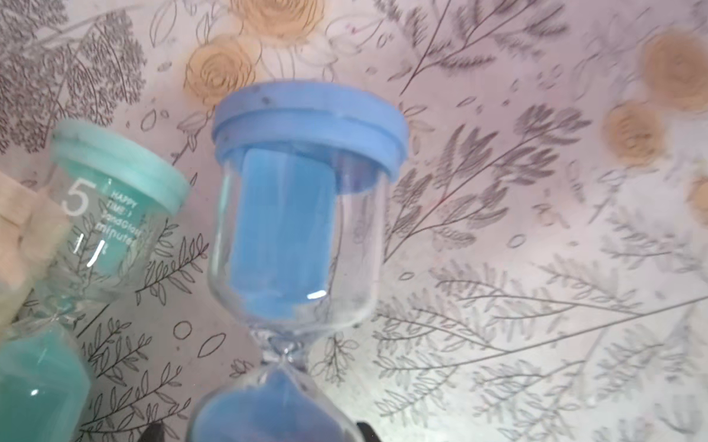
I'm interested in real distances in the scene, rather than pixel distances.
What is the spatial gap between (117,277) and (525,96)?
16.7 cm

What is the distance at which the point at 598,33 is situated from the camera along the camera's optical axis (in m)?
0.193

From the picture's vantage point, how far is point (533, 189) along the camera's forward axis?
17.1 cm

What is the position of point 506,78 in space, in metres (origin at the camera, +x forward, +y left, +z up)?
(0.177, -0.058, 0.054)

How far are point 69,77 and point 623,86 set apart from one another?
21.9 centimetres

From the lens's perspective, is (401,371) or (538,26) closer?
(401,371)

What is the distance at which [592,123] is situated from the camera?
0.184 metres

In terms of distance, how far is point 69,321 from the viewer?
110mm

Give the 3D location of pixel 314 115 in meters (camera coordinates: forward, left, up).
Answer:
(0.083, 0.009, 0.021)

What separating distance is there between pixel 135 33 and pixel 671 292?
220 millimetres

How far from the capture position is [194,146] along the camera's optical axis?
0.438 feet

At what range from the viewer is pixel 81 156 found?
102 mm

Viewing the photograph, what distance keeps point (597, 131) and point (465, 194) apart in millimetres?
62

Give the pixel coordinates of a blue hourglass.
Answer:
[299,228]

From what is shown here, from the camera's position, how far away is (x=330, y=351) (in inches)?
5.37

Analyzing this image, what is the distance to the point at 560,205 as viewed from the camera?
0.173 metres

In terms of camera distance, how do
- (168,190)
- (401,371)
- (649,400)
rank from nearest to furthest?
(168,190), (401,371), (649,400)

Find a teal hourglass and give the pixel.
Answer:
(103, 228)

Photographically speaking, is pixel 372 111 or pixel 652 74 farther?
pixel 652 74
